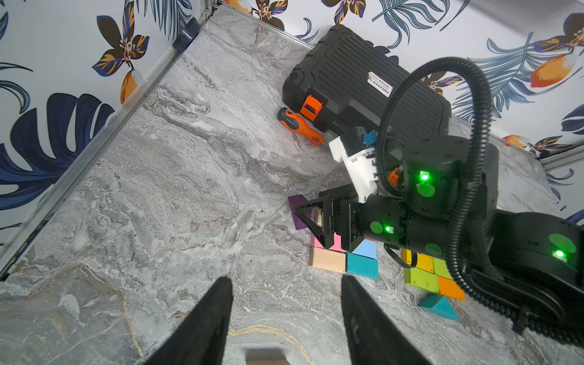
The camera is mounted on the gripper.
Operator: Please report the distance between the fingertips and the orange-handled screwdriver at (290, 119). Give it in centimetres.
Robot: 35.7cm
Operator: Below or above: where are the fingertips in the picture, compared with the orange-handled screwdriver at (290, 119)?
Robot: below
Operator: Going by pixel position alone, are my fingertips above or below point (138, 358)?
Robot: above
